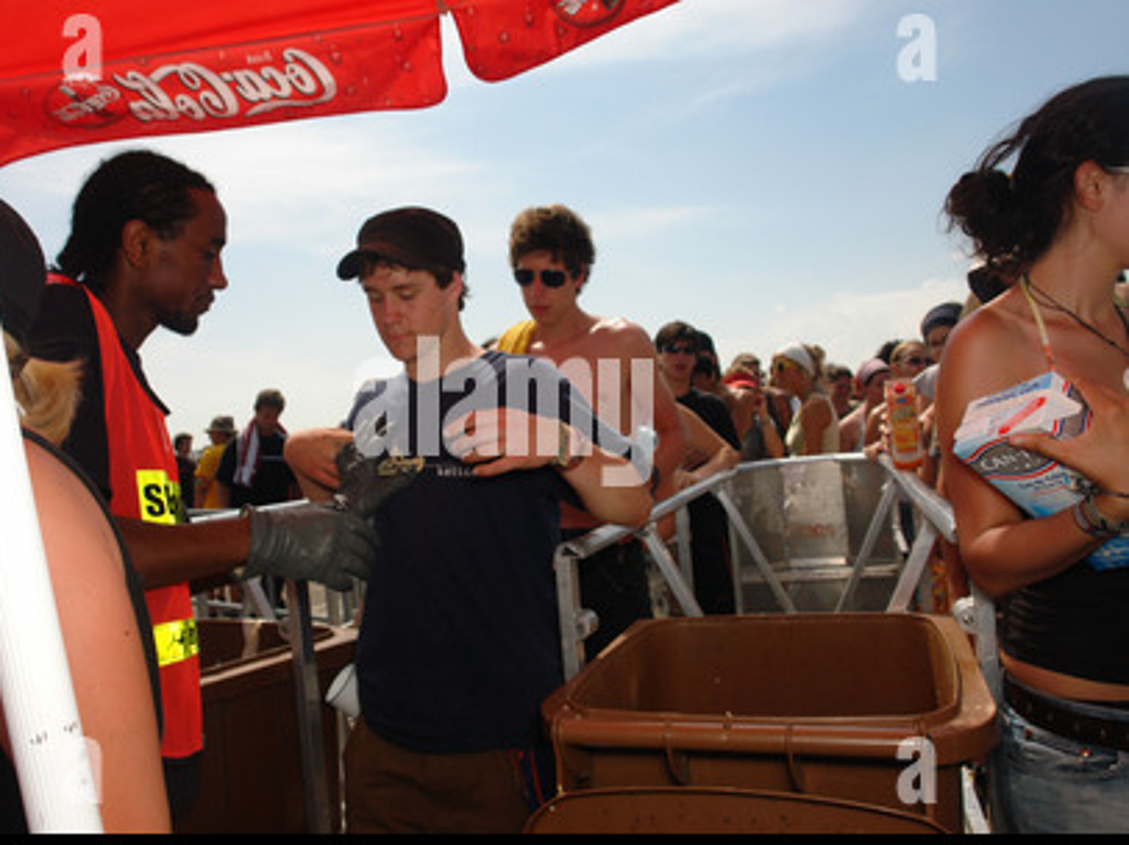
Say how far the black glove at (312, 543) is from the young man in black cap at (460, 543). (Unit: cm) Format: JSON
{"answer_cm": 32.4}
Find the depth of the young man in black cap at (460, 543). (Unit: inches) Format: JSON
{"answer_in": 79.4}
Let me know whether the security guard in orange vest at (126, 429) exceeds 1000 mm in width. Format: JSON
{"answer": false}
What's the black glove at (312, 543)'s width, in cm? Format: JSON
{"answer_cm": 12.1}
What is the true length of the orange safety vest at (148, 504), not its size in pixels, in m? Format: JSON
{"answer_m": 0.760}
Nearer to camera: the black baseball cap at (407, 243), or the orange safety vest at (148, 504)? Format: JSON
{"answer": "orange safety vest"}
